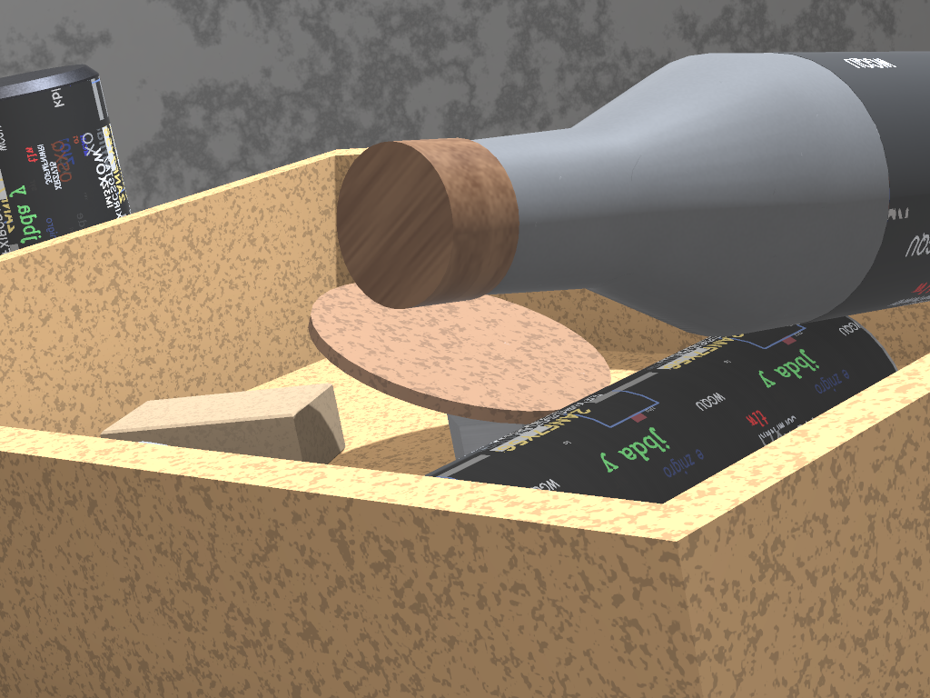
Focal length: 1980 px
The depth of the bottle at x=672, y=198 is 383 mm.
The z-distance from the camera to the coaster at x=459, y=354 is 564 mm.
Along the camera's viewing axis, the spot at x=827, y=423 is 316 mm out.
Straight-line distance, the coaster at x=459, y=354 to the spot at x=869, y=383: 146 mm.
